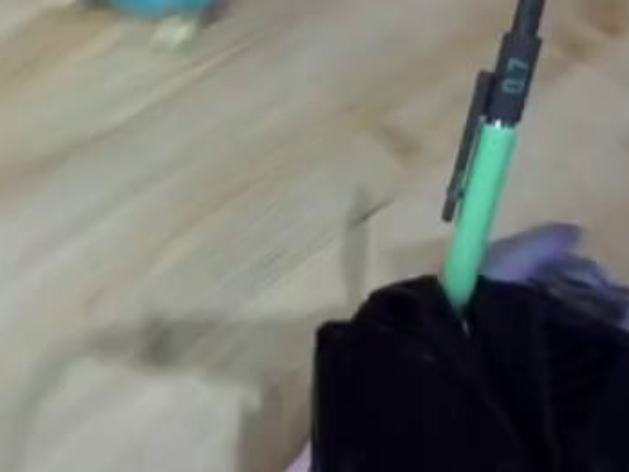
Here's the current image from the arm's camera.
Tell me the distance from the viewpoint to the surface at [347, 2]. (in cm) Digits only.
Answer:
45.2
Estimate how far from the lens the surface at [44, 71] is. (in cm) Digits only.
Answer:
41.1
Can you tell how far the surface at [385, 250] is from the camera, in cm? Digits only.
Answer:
41.0
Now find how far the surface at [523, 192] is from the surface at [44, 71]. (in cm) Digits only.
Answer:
31.5
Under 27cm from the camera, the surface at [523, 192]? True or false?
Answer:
false
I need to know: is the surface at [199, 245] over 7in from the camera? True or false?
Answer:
true
